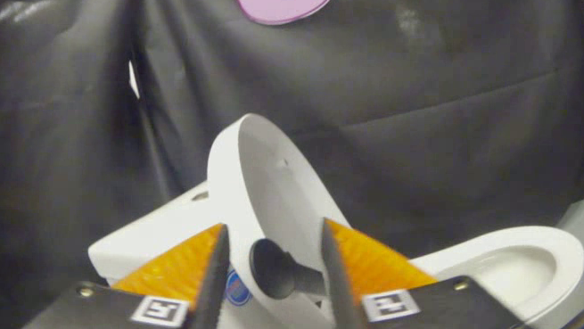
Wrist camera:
In this image, the depth of pixel (359, 86) is roughly 65 centimetres.
The actual distance between pixel (409, 161) and pixel (226, 81) is close to 51 centimetres.
Along the camera's viewing axis, pixel (294, 75) is 66 centimetres out.
In camera coordinates, pixel (409, 161) has a depth of 68 centimetres.
The distance between the camera and pixel (226, 81) comes out to 68 centimetres.
The range from the camera to pixel (520, 129) is 62 centimetres.
Between pixel (520, 129) and pixel (294, 75), the distance is 64 centimetres.
From where the picture was taken, pixel (335, 74) is about 64 centimetres away.
